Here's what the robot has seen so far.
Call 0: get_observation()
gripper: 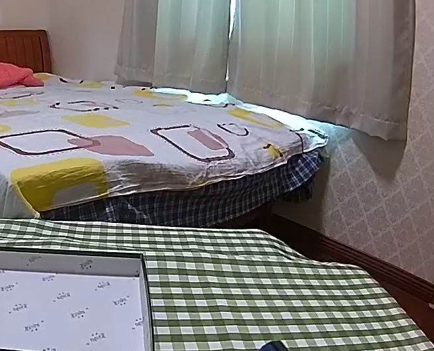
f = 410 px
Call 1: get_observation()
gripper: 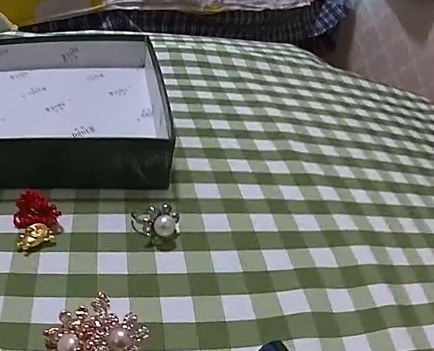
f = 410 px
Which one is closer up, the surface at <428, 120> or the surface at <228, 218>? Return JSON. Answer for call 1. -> {"answer": "surface at <228, 218>"}
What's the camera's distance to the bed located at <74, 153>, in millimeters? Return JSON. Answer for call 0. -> {"answer_mm": 875}
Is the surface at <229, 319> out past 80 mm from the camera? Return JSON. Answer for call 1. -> {"answer": true}
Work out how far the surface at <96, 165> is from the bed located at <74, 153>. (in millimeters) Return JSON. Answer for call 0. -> {"answer_mm": 84}
